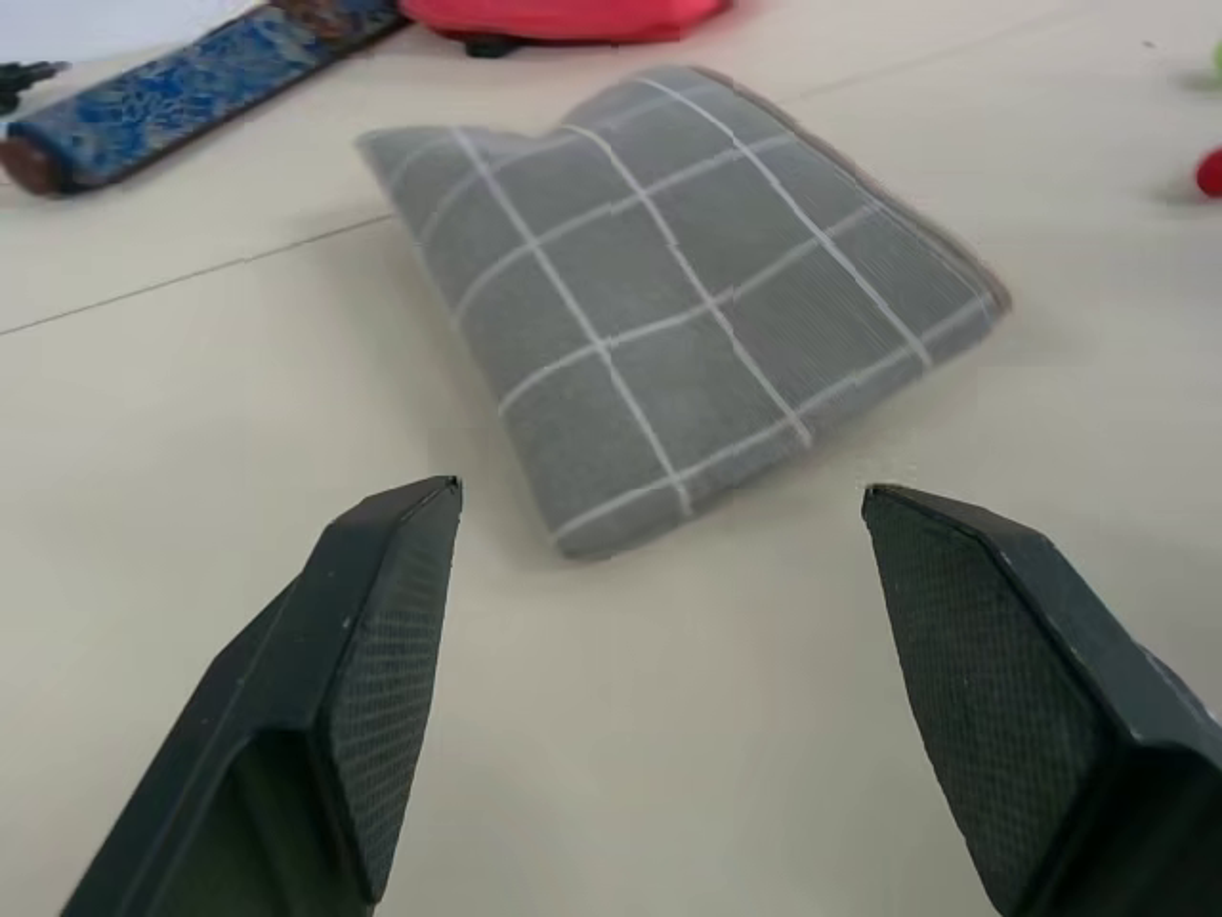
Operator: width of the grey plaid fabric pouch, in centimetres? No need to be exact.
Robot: 13
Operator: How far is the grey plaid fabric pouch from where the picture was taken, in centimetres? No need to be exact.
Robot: 20
